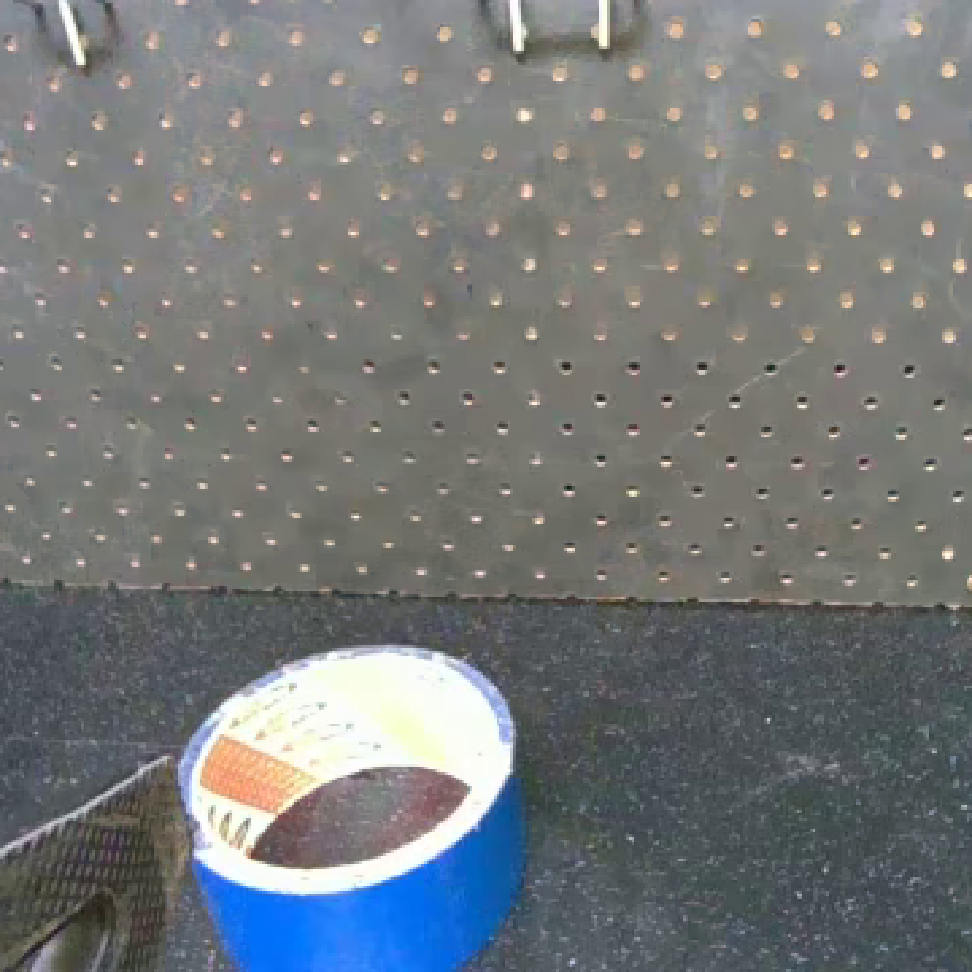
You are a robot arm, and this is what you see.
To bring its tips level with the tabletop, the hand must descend 15.7 centimetres.
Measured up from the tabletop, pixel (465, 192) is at 16.8 centimetres.
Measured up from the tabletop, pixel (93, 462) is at 6.1 centimetres.
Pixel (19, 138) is 18.9 centimetres above the tabletop.
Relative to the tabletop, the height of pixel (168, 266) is 14.3 centimetres.
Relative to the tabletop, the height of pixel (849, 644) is 0.0 centimetres.
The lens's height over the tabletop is 23.3 centimetres.
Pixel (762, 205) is 16.3 centimetres above the tabletop.
